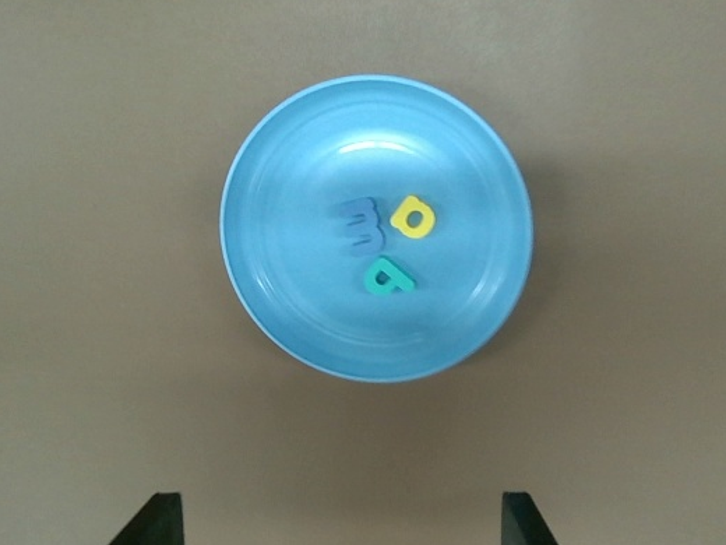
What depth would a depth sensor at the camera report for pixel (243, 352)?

15.9 inches

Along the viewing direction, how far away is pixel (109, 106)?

14.2 inches

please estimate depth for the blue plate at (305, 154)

13.7 inches

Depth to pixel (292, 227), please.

14.3 inches

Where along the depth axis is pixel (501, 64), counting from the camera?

12.8 inches

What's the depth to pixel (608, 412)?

15.1 inches

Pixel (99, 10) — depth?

13.5 inches

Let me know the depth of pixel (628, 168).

13.1 inches

